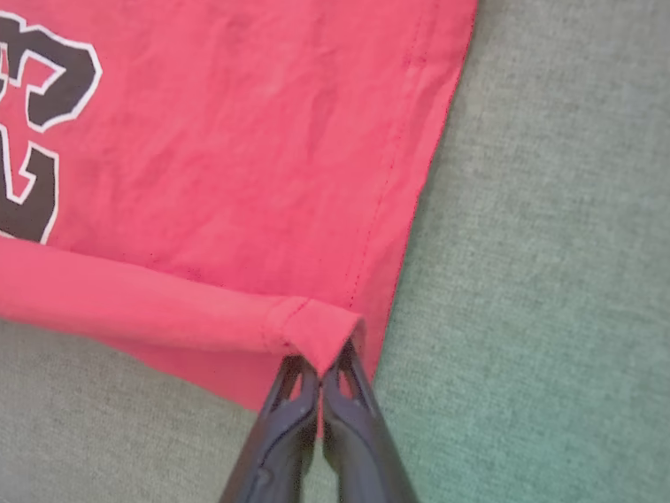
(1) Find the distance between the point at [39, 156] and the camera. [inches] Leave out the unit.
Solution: 7.1
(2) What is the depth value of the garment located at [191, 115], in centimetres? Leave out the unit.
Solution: 16.2
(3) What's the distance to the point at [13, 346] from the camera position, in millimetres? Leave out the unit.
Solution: 179
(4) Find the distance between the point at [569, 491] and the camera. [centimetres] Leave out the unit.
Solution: 11.6
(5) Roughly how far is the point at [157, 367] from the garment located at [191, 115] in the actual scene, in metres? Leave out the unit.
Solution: 0.093
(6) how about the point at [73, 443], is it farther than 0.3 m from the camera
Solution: No.
